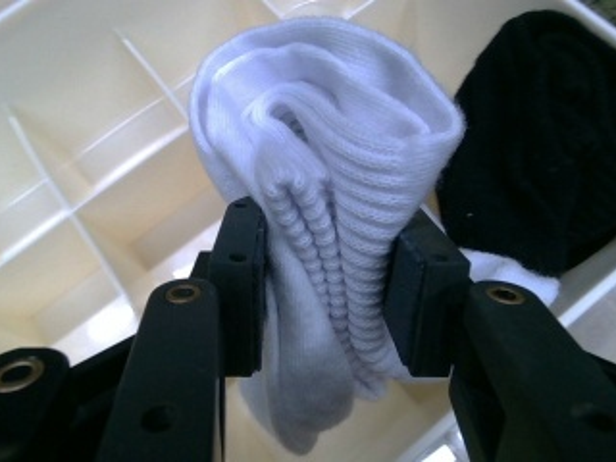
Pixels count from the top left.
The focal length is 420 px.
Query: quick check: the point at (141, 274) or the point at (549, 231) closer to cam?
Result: the point at (549, 231)
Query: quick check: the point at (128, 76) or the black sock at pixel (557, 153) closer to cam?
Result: the black sock at pixel (557, 153)
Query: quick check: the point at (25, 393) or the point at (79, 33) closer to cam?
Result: the point at (25, 393)
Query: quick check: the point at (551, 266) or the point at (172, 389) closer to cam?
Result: the point at (172, 389)
